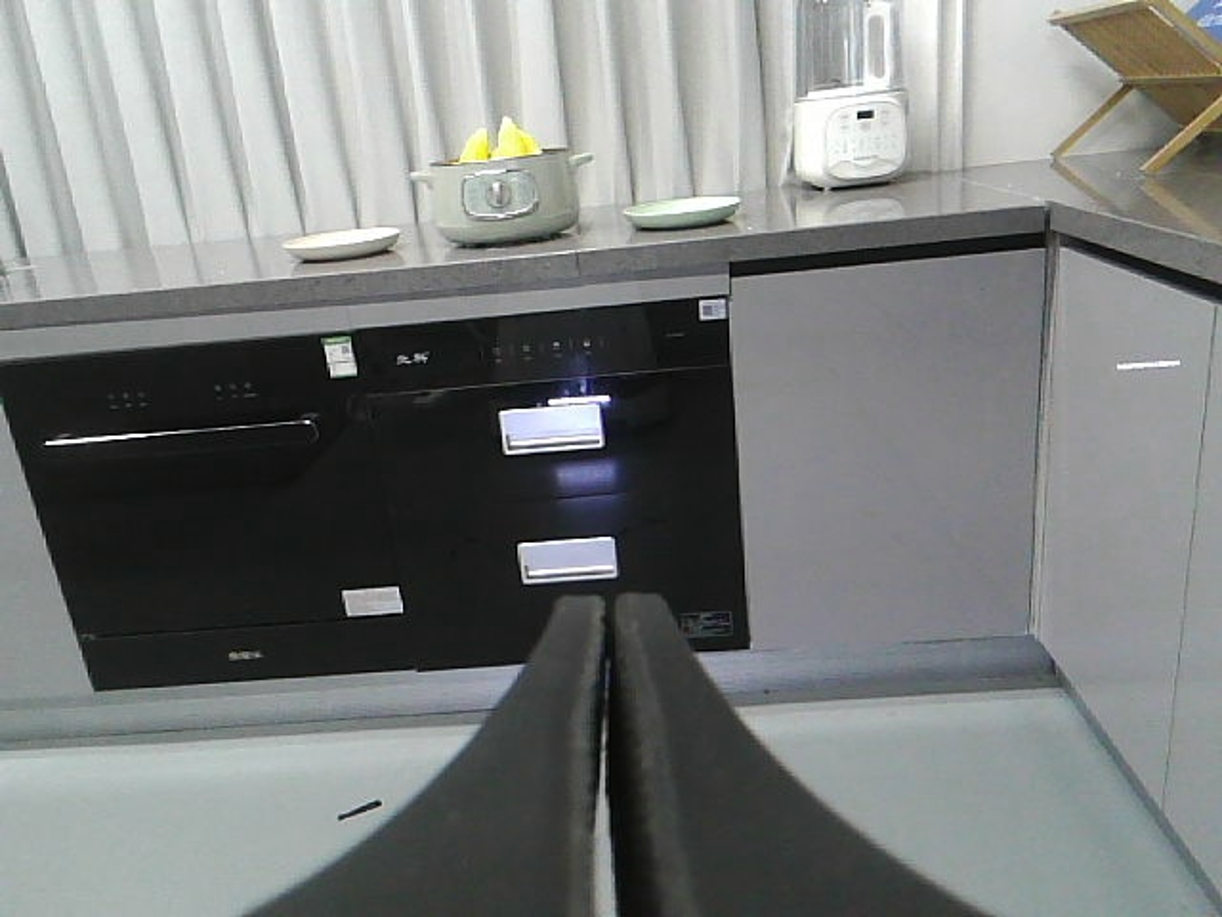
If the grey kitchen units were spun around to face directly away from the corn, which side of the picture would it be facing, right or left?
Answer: right
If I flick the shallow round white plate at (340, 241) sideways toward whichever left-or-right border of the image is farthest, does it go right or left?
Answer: right
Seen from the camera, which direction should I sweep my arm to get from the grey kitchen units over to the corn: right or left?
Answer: left
